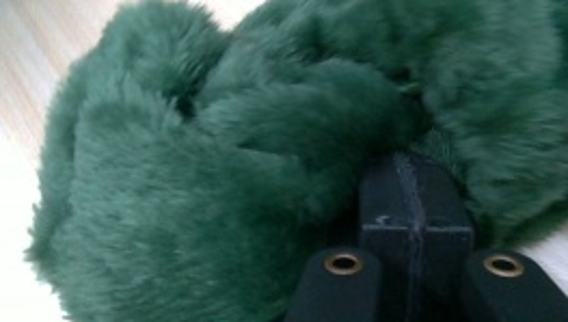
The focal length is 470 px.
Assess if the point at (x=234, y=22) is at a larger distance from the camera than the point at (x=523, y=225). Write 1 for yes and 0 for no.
1
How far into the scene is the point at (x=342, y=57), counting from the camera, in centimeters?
10.7 cm
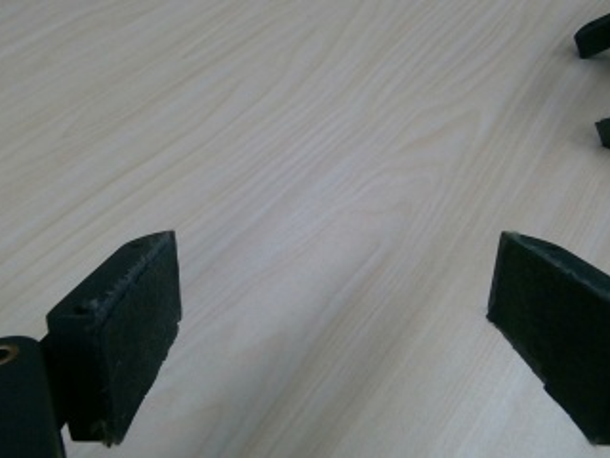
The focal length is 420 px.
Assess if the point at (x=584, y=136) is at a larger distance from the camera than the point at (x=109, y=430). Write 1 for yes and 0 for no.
1
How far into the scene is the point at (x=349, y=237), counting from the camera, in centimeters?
22.6 cm
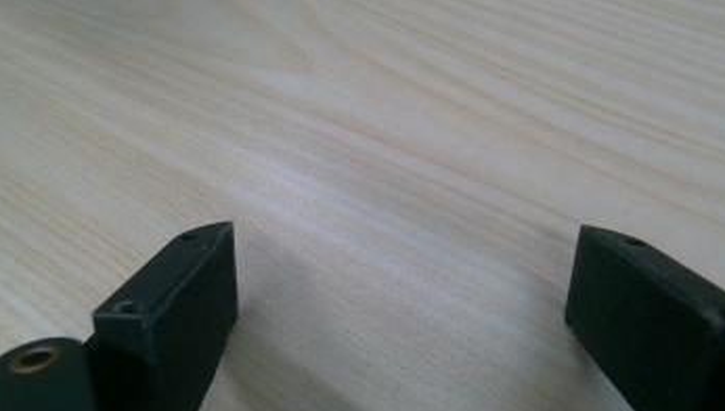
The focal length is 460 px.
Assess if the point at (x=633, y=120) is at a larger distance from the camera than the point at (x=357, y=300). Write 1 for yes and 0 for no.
1
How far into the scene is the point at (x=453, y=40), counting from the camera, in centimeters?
15.2 cm
